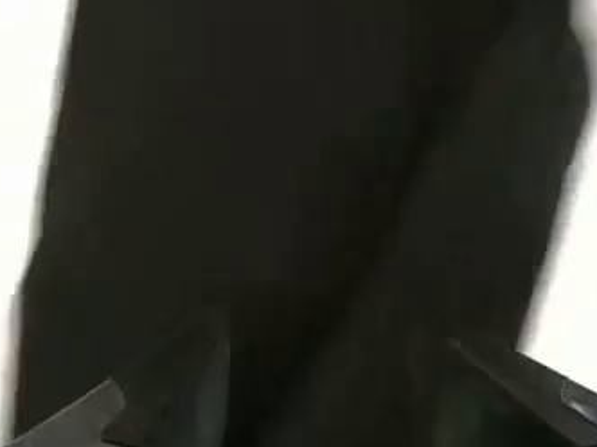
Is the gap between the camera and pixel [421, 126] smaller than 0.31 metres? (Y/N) Y
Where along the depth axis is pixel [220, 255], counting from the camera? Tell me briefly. 0.218 metres from the camera.
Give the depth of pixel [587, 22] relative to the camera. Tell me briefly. About 0.218 metres from the camera.
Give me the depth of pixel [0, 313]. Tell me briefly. I'd estimate 0.227 metres.
